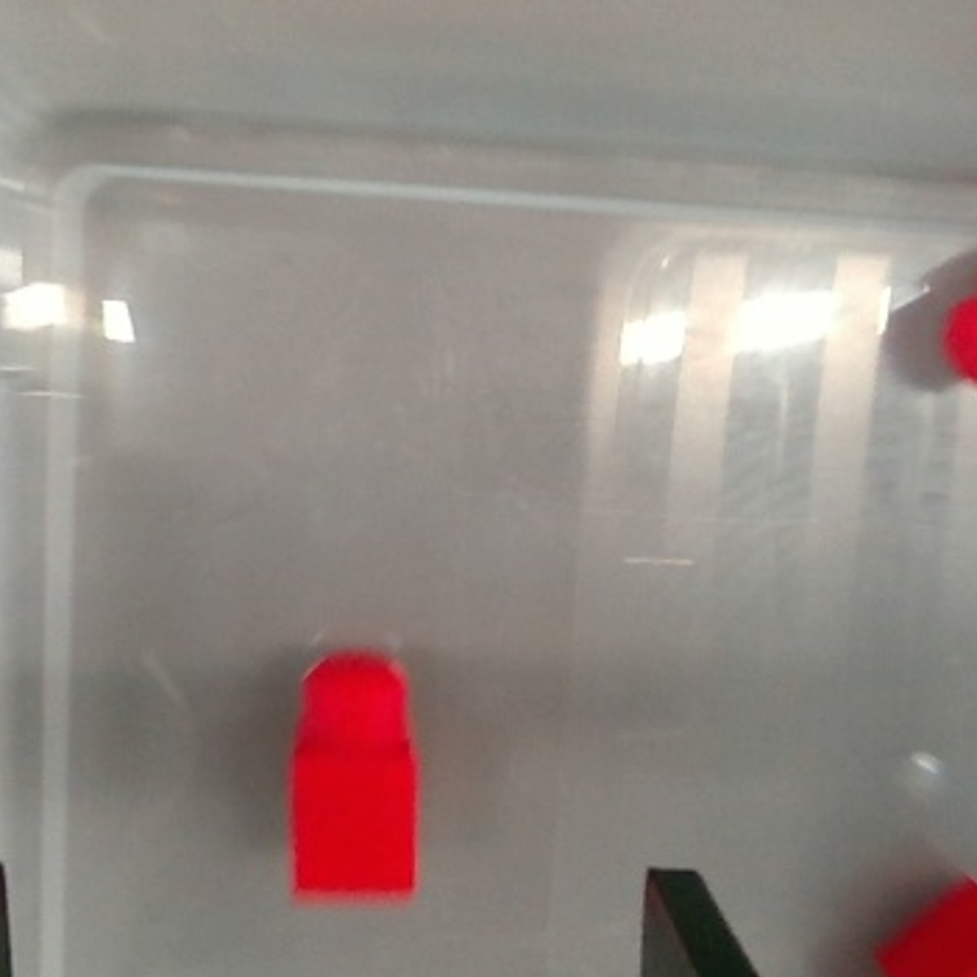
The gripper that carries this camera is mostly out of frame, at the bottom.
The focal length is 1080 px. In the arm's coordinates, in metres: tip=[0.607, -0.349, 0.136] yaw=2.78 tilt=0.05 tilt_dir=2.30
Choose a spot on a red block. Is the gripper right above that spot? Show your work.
Red block: pixel (357, 777)
Where the gripper would land: (333, 728)
Gap right in the picture ≈ 0.005 m
Gap up in the picture ≈ -0.011 m
Picture right, in the arm's axes = (cos(yaw), sin(yaw)) = (cos(2.78), sin(2.78)) = (-0.935, 0.354)
Picture up, in the arm's axes = (-sin(yaw), cos(yaw)) = (-0.354, -0.935)
Move = gap right × picture right + gap up × picture up = 0.005 × (-0.935, 0.354) + (-0.011) × (-0.354, -0.935) = (-0.001, 0.012) m
New position = tip + move = (0.607, -0.349) + (-0.001, 0.012) = (0.606, -0.337) m
Length of the move = √((-0.001)² + 0.012²) = 0.012 m
Lined up (within 0.02 m)? 0.012 < 0.02, so yes
